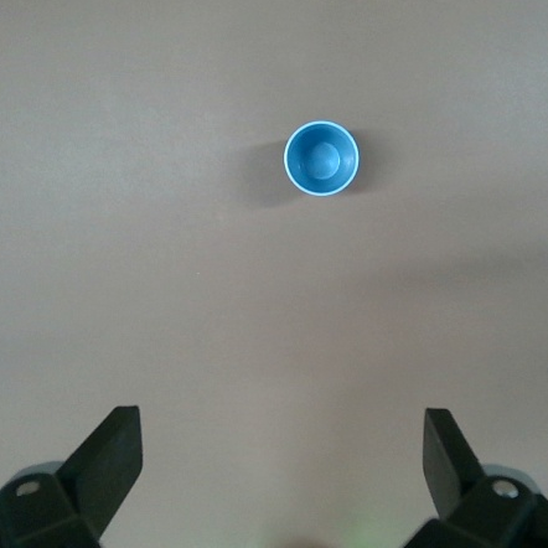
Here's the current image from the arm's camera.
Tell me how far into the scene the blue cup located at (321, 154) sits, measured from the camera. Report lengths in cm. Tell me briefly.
The blue cup located at (321, 154) lies at roughly 58.0 cm from the camera.
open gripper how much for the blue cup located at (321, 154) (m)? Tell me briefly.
The true width of the blue cup located at (321, 154) is 0.084 m.
